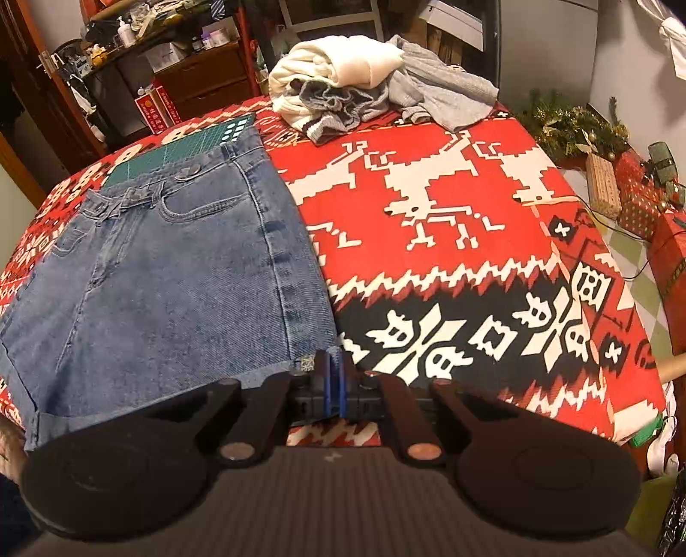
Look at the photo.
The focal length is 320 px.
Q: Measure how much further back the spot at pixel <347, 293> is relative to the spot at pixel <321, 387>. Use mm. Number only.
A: 114
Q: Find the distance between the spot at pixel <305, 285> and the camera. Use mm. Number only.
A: 217
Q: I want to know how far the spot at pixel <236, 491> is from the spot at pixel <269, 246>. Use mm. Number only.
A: 214
